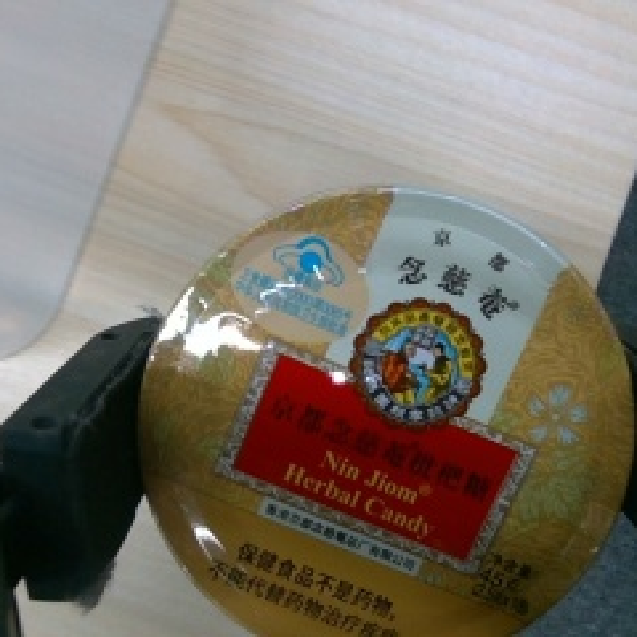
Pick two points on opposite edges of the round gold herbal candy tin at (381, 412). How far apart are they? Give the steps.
Physical size ≈ 6.0 cm
Edges: (141, 412), (630, 412)
Size in pixels = 630 − 141 = 489 px
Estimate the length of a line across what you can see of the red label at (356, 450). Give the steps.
Physical size ≈ 3.1 cm
Edges: (255, 407), (492, 508)
Size in pixels = √((492 − 255)² + (508 − 407)²) = 258 px
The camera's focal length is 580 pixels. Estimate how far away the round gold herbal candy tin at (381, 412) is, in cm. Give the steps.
Depth = focal length × physical size / size in pixels = 580 × 6.0 / 489 = 7.1 cm
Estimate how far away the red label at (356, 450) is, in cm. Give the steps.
Depth = focal length × physical size / size in pixels = 580 × 3.1 / 258 = 7.0 cm
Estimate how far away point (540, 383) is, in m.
0.07
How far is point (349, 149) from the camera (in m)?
0.18
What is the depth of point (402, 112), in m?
0.18
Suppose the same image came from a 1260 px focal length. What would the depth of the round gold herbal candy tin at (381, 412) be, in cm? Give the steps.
Depth = focal length × physical size / size in pixels = 1260 × 6.0 / 489 = 15.5 cm
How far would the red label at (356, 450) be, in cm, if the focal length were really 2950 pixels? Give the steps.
Depth = focal length × physical size / size in pixels = 2950 × 3.1 / 258 = 35.4 cm
